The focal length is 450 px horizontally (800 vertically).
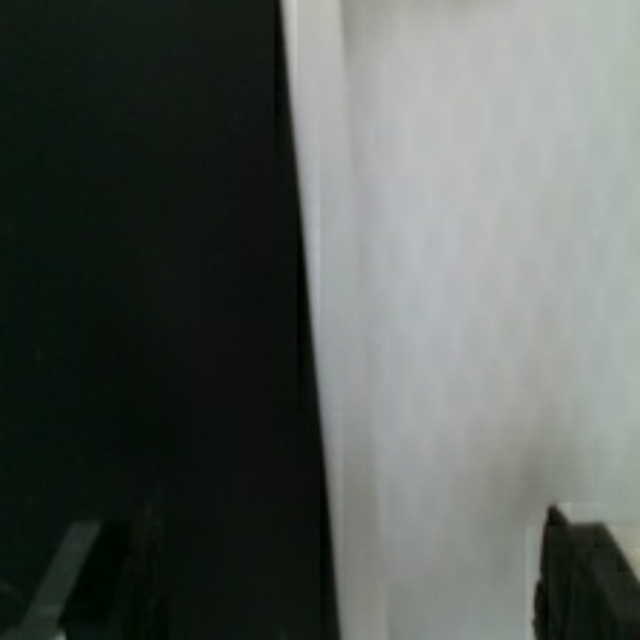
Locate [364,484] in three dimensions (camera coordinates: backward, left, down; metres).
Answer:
(-0.093, -0.008, 0.020)

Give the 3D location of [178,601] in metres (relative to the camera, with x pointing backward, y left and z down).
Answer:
(-0.096, 0.031, 0.034)

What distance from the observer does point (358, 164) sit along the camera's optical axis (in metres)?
0.08

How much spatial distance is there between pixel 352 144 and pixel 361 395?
0.091ft

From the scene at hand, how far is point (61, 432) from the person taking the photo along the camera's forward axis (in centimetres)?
9.0

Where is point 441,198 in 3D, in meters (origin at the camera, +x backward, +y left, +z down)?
(-0.085, -0.022, -0.012)

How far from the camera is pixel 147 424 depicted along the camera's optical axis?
90mm

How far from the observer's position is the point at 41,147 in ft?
0.27

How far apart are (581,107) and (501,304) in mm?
24

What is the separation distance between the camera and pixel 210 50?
80 millimetres

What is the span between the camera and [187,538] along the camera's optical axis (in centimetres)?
9.4

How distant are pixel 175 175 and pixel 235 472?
0.04 metres

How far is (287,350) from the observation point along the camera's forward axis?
0.09 m

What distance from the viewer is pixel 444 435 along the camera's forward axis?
9.2 cm

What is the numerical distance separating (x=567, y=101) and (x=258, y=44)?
0.06 m

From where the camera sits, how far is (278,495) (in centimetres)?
9.3

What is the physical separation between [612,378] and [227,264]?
3.07 inches
